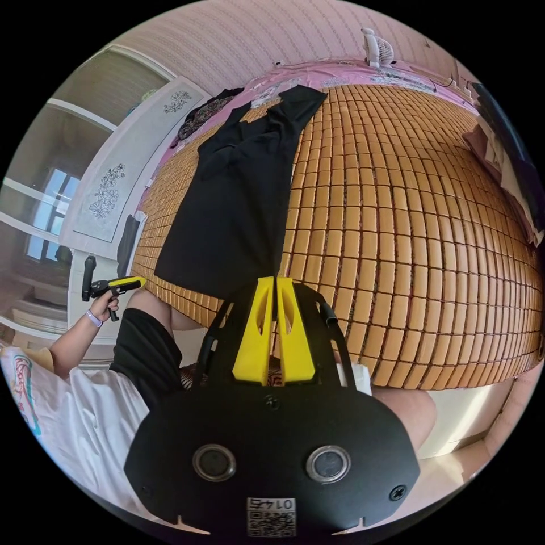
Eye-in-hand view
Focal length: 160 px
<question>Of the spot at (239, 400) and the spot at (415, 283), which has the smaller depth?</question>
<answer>spot at (239, 400)</answer>
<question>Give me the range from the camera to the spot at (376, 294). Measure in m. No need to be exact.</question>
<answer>0.16</answer>
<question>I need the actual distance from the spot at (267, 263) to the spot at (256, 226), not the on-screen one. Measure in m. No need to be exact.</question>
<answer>0.07</answer>
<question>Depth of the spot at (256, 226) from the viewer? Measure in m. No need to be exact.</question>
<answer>0.24</answer>
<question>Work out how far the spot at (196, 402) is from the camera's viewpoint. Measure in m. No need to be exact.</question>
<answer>0.04</answer>
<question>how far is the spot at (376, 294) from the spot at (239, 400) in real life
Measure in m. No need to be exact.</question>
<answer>0.17</answer>
